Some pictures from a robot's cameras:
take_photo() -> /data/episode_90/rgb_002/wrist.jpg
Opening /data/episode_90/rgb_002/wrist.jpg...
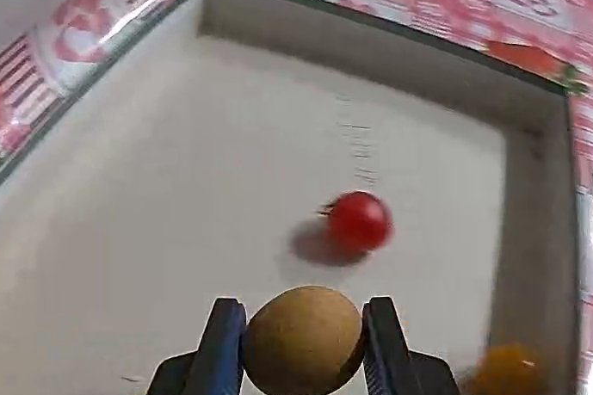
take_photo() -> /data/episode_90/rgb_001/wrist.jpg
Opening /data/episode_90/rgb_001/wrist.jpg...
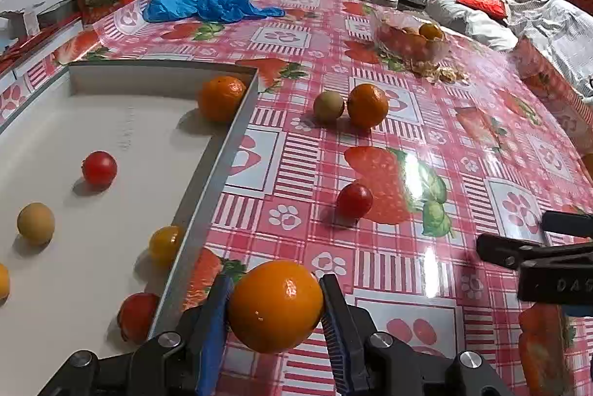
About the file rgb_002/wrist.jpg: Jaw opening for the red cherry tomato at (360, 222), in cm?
2.5
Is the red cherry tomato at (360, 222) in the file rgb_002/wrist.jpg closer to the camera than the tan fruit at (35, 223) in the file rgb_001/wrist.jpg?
No
